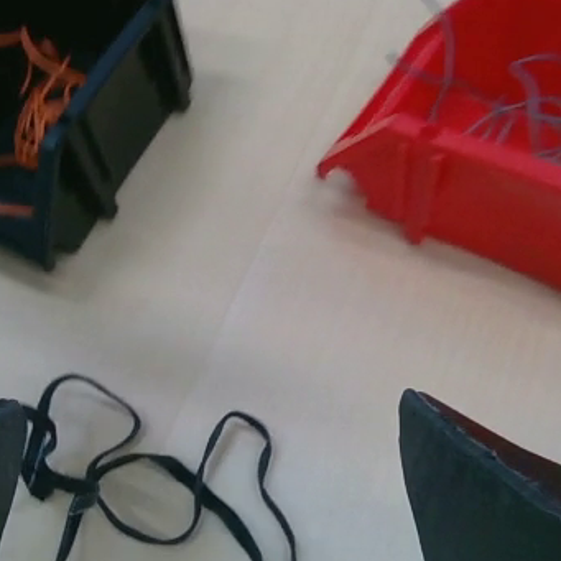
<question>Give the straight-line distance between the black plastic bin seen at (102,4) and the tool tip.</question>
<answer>0.334 m</answer>
